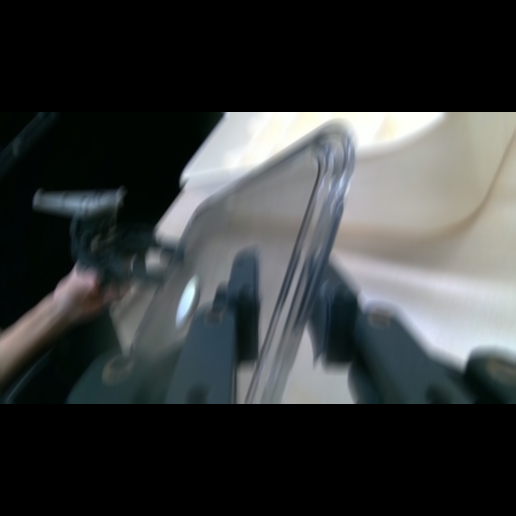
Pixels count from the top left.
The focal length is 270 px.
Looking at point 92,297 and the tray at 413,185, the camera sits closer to the tray at 413,185.
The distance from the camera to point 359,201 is 6.3 inches.
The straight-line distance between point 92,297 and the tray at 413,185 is 15.3 inches.
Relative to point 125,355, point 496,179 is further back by 3.6 inches.
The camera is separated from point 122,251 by 14.1 inches.
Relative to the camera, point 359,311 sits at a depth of 2.9 inches.
